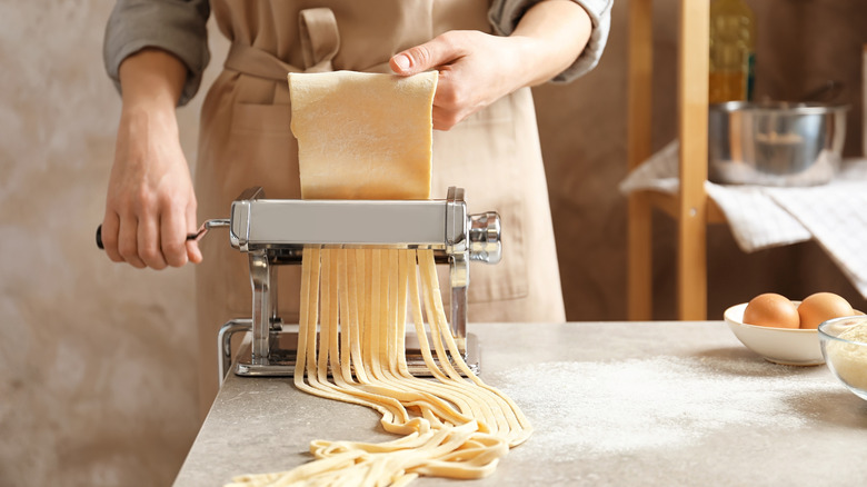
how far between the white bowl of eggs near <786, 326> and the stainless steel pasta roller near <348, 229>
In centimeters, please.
40.2cm
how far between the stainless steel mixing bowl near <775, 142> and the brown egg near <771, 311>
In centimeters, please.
72.3cm
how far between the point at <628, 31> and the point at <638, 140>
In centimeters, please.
17.9cm
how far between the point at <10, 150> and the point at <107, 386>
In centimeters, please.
39.9cm
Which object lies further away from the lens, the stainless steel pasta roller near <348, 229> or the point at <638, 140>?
The point at <638, 140>
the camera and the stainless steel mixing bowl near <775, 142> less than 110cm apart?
No
